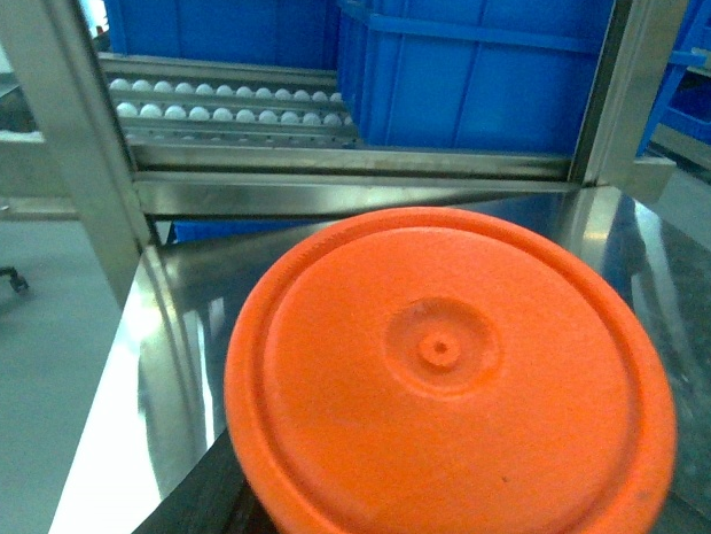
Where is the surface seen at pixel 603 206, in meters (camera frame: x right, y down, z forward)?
(0.316, -0.078, 0.584)

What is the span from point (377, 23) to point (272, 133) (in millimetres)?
255

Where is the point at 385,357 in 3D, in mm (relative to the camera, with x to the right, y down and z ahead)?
(4, 13, 64)

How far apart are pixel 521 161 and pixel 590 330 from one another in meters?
0.620

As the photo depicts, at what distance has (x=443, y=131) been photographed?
0.646 m

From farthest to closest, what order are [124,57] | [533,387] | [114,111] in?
[124,57]
[114,111]
[533,387]

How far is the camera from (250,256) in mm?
514

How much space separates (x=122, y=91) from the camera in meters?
0.801

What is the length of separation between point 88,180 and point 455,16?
1.514 ft

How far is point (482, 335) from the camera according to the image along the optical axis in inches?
2.53

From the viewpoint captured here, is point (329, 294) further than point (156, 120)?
No

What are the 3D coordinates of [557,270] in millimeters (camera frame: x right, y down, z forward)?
(29, 1, 67)

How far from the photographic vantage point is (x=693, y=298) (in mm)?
433

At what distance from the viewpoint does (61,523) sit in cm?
27.5

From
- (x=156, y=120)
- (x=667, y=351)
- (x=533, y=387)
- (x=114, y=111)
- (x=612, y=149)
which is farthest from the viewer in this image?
(x=156, y=120)

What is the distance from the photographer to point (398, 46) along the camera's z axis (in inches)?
22.47

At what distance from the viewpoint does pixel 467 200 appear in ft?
2.016

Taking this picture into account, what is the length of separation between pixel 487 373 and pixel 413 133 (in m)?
0.615

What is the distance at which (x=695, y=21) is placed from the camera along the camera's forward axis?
1.982 ft

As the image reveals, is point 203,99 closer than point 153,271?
No

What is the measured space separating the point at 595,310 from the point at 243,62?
1.045m

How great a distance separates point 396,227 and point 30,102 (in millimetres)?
495

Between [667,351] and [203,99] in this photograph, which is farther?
[203,99]
